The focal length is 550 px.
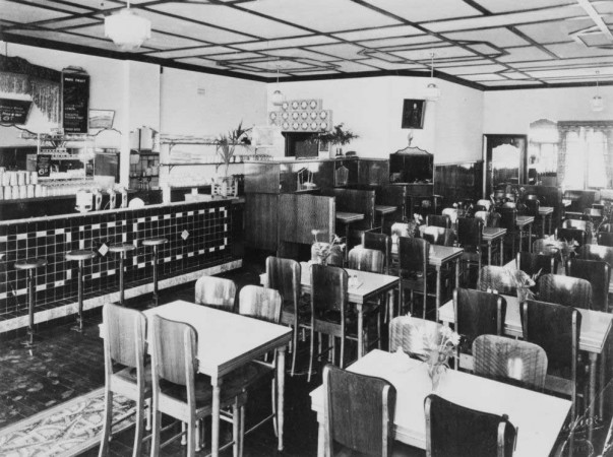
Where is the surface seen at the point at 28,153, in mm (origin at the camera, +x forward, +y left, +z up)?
(8289, 4187, 1127)

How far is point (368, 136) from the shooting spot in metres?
11.4

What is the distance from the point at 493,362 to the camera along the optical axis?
9.93 feet

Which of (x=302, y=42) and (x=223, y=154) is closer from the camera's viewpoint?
(x=302, y=42)

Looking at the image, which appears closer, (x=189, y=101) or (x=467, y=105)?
(x=189, y=101)

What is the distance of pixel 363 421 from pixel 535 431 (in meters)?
0.76

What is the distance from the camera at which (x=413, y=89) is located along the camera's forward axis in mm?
10977

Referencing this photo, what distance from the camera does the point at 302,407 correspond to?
427cm

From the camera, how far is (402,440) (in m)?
2.53

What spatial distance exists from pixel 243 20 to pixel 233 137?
14.8 ft

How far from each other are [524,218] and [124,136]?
23.2 feet

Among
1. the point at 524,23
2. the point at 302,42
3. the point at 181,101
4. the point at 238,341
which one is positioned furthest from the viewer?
the point at 181,101

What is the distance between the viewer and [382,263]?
18.0 ft

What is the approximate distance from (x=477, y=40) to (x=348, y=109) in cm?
408

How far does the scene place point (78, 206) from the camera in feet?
21.9

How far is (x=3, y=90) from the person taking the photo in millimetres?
7984

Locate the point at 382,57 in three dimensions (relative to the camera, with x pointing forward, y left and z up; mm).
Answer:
(9422, -1308, 2938)

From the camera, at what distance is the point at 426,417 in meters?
2.29

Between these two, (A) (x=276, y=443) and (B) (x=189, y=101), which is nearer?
(A) (x=276, y=443)

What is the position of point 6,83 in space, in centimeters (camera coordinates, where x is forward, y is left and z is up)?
(804, 439, 212)

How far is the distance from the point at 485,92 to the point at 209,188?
7.60 metres

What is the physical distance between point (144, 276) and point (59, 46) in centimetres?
407

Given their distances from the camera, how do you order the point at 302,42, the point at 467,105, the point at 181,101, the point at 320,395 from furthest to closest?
1. the point at 467,105
2. the point at 181,101
3. the point at 302,42
4. the point at 320,395
